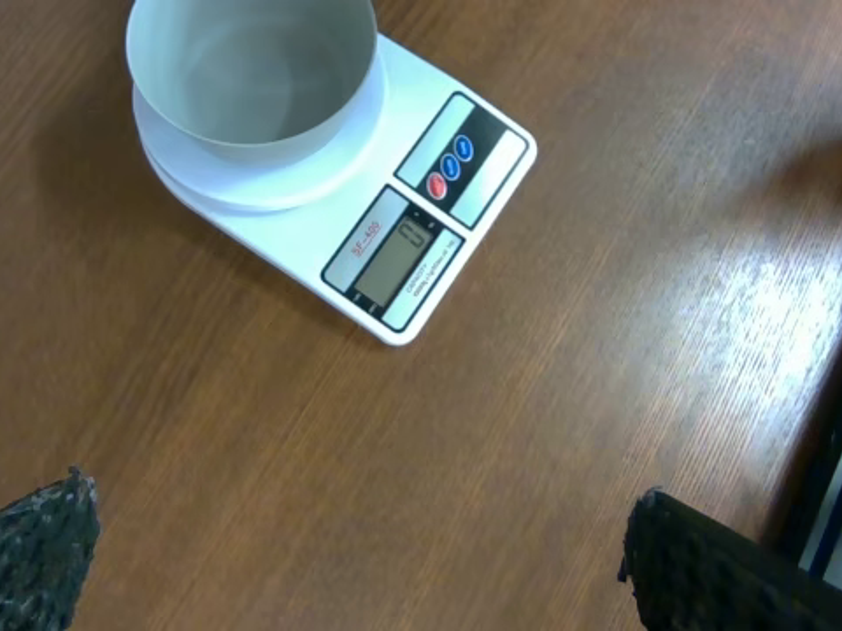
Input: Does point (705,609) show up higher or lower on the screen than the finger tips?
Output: lower
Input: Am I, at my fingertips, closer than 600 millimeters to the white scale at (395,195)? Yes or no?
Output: yes
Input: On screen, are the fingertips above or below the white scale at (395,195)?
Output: below
